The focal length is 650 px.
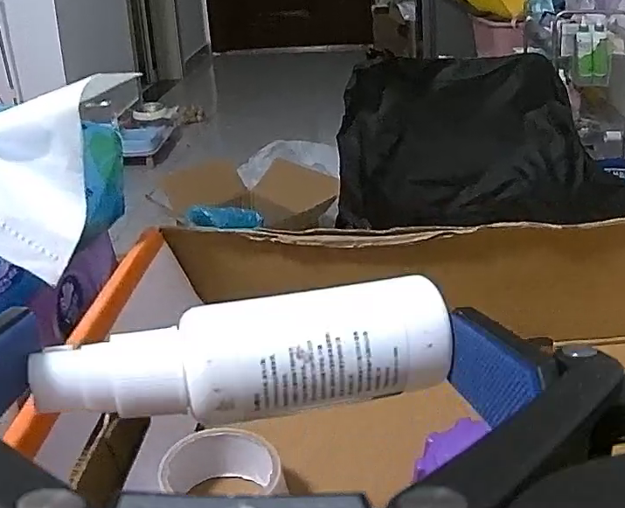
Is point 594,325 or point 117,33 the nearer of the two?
point 594,325

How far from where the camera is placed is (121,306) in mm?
250

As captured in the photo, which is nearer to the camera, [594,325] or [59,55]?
[594,325]

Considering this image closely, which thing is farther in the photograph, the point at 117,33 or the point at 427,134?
the point at 117,33

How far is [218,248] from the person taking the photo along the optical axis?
0.303m

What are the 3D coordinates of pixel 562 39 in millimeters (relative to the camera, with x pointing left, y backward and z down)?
(-701, -1641, -562)

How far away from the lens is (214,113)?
326.3 cm

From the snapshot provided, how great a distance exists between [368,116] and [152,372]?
1194 millimetres

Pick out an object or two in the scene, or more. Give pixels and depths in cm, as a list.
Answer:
- open cardboard box (475, 271): 30.0 cm
- tape roll (220, 462): 24.0 cm
- white spray bottle (247, 350): 13.8 cm

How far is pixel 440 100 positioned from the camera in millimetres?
1317

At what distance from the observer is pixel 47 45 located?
92.69 inches

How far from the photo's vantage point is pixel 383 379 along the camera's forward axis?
14.3 cm

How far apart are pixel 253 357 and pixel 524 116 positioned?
1276 millimetres

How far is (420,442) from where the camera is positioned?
0.271 metres

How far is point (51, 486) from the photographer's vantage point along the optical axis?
66 millimetres

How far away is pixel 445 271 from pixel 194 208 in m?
1.445

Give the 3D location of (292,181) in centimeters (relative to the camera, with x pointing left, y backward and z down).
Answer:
(5.5, -178.2, -19.8)

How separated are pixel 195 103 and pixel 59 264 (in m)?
3.290
